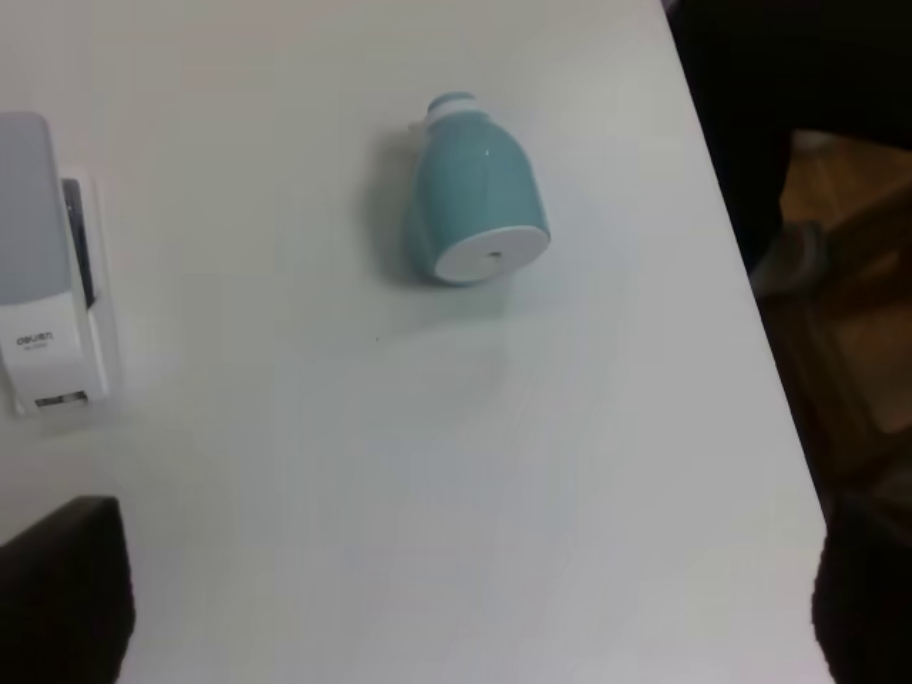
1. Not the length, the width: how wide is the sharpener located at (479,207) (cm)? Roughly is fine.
about 7cm
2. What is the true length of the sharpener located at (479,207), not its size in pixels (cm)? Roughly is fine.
about 9cm
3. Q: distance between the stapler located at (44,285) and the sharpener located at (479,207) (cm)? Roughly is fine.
about 20cm
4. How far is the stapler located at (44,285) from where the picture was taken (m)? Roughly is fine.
about 0.39m
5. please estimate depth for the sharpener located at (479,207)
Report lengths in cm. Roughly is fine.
about 40cm
